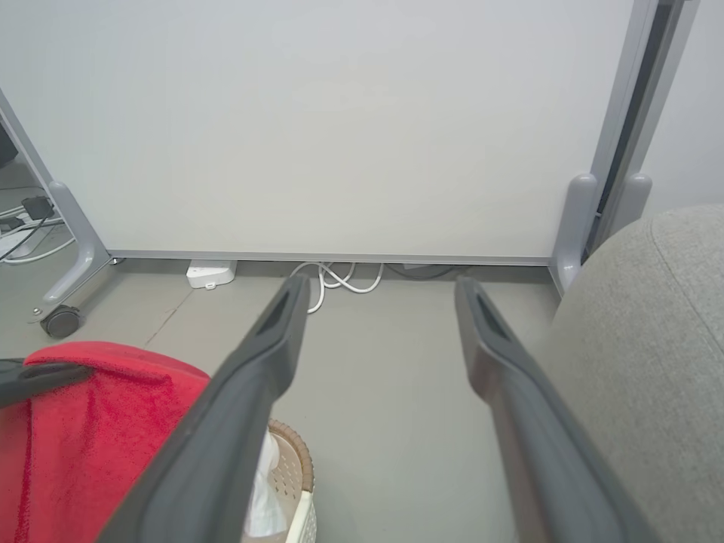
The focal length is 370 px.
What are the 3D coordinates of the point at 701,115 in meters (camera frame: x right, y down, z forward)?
(0.466, -0.215, 0.458)

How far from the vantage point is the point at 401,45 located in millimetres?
480

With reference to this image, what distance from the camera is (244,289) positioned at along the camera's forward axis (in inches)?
31.45

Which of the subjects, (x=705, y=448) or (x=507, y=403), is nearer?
(x=507, y=403)

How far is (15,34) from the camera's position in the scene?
0.559 metres

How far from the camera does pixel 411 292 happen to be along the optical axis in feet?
2.411

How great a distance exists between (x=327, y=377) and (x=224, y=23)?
0.537m

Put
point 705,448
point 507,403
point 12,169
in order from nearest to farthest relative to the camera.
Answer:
point 507,403 → point 705,448 → point 12,169

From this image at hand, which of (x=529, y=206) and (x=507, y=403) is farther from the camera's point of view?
(x=529, y=206)

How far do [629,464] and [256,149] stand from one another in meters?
0.616

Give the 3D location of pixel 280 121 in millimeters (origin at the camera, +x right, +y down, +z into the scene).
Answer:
(-126, -233, 578)

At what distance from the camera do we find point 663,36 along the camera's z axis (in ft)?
1.365

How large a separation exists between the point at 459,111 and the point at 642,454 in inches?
18.33

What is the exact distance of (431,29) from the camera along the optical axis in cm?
46.2

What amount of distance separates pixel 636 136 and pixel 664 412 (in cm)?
46.8

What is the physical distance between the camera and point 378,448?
50.1 cm

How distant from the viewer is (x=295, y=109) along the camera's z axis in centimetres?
56.1

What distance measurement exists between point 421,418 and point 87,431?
41.8 cm

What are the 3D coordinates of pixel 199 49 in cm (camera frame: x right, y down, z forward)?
(-23.2, -31.8, 52.9)

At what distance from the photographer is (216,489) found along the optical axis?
5.8 cm

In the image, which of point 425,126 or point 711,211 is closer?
point 711,211

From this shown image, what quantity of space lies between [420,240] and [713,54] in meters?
0.478

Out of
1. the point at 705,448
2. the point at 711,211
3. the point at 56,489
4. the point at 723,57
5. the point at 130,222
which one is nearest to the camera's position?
the point at 705,448
